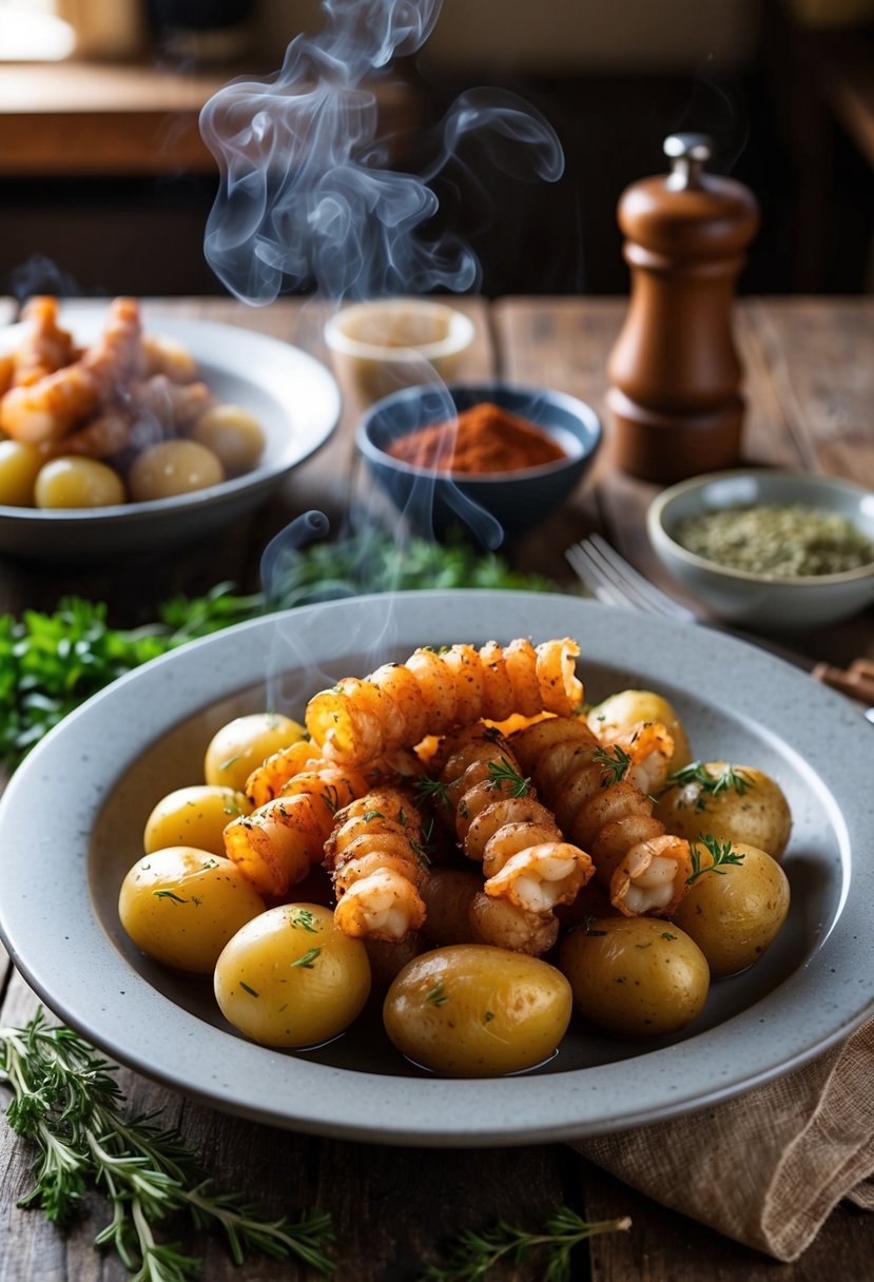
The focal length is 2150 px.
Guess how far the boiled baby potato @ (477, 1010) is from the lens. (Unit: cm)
The boiled baby potato @ (477, 1010) sits about 67.3 centimeters away.
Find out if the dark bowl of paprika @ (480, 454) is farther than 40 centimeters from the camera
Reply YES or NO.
YES
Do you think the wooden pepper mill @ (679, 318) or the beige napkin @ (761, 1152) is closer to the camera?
I'd say the beige napkin.
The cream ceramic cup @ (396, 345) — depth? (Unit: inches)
I'd estimate 45.9 inches.
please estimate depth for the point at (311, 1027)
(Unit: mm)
It's 687 millimeters away.
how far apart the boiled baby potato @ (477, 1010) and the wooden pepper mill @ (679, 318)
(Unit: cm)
Approximately 46.8 centimeters.
